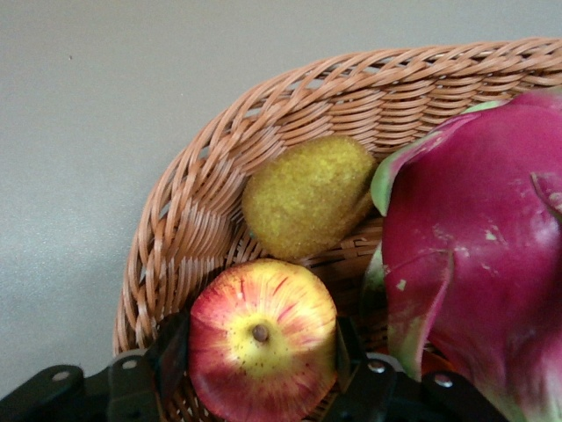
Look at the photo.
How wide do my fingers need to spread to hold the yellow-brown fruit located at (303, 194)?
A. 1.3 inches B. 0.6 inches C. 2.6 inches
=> C
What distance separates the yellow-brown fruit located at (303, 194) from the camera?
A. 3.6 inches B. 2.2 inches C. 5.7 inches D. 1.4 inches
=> C
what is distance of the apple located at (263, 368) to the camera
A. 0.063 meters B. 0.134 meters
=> B
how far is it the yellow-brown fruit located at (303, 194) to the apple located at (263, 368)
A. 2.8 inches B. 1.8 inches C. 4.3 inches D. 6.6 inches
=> A
